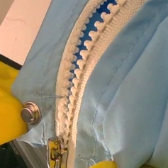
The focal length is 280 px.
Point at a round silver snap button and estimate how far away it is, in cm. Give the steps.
Pixel: (30, 113)
Edge pixels: (25, 102), (35, 124)
Apparent span = sqrt((35 - 25)**2 + (124 - 102)**2) = 24 px
Physical span ~ 1.0 cm
Depth = focal length * physical span / apparent span = 280 * 1.0 / 24 = 11.7 cm
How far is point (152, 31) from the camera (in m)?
0.09
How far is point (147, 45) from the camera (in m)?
0.08
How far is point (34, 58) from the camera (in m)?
0.12
